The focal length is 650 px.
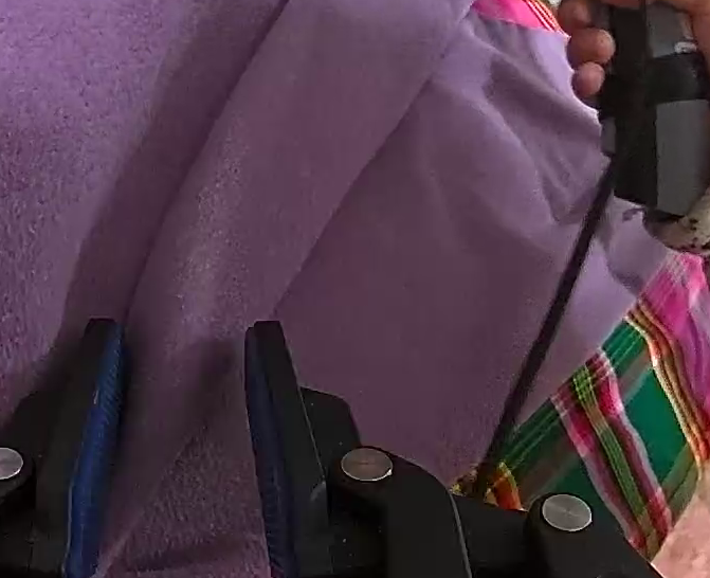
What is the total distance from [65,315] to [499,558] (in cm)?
8.5

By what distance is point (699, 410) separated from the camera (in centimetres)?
28.0

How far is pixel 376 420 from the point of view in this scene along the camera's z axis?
153 mm

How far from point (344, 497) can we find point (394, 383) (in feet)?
0.25

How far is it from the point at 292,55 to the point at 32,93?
0.218 ft

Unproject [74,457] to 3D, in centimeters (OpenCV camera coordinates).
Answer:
(-3.6, 2.4, 8.0)

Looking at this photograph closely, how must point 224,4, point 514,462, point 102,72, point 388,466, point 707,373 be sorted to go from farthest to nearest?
1. point 707,373
2. point 514,462
3. point 224,4
4. point 102,72
5. point 388,466

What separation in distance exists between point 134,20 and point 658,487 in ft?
0.81

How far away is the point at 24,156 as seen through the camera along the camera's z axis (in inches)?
4.09

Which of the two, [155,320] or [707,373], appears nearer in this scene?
[155,320]

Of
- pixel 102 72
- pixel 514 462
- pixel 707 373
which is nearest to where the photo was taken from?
pixel 102 72

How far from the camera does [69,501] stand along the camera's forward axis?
74 millimetres

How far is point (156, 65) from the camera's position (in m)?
0.13

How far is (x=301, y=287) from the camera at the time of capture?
0.15 metres

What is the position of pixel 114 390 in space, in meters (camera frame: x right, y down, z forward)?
(-0.039, 0.018, 0.104)

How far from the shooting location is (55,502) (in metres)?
0.07

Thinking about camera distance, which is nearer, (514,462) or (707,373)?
(514,462)

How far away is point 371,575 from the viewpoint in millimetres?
75

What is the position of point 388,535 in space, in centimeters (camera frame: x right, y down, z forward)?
(0.5, 2.9, 7.4)

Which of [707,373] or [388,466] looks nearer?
[388,466]

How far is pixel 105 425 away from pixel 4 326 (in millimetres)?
27

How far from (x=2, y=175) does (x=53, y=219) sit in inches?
0.51

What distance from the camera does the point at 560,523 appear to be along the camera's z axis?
0.254ft
